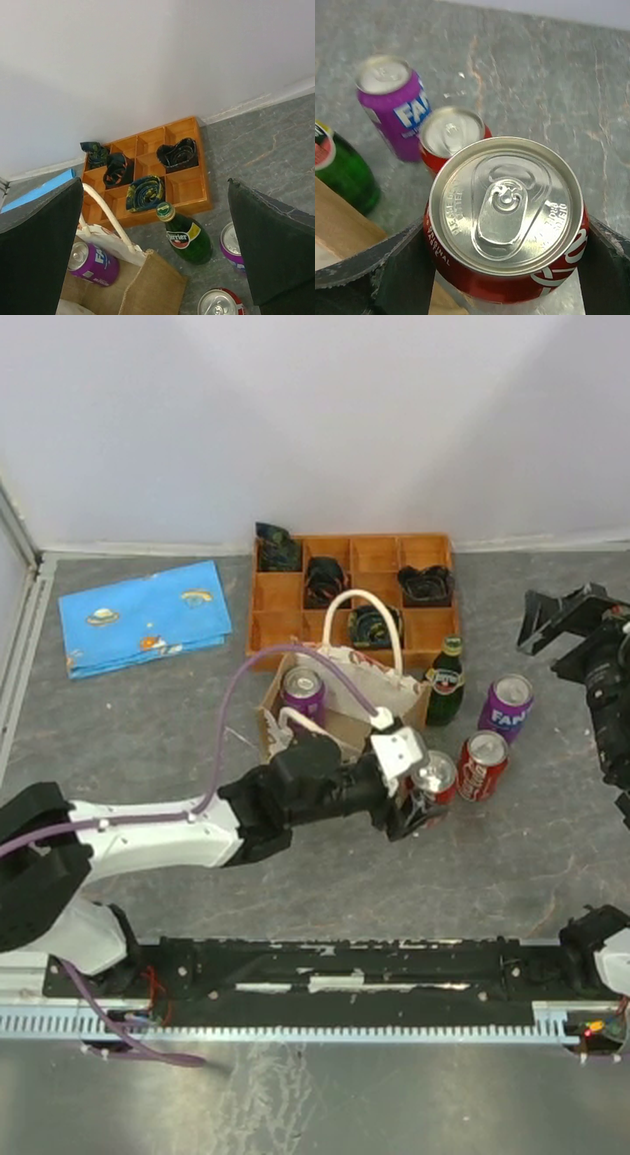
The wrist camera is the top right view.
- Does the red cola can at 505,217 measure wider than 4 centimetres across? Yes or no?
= yes
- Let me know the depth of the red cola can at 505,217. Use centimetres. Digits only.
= 9.9
